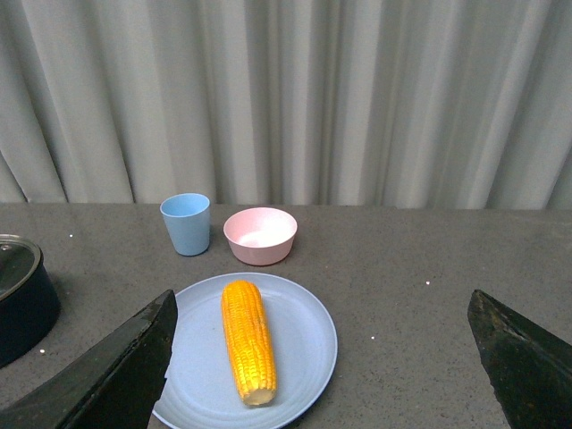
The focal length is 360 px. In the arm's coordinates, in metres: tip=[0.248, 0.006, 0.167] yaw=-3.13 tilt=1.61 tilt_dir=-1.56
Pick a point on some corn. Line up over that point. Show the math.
Corn: at (248, 340)
Spot straight below the gripper: below the picture
Error right in the picture ≈ -0.054 m
Error up in the picture ≈ 0.196 m
Picture right, in the arm's axes = (cos(yaw), sin(yaw)) = (cos(-3.13), sin(-3.13)) = (-1.000, -0.012)
Picture up, in the arm's axes = (-sin(yaw), cos(yaw)) = (0.012, -1.000)
Move = error right · picture right + error up · picture up = -0.054 · (-1.000, -0.012) + 0.196 · (0.012, -1.000) = (0.056, -0.195) m
Target = tip + move = (0.248, 0.006) + (0.056, -0.195) = (0.304, -0.189) m
Distance to move = √(0.056² + (-0.195)²) = 0.203 m
Lined up before the move (within 0.02 m)? 0.203 ≥ 0.02, so no
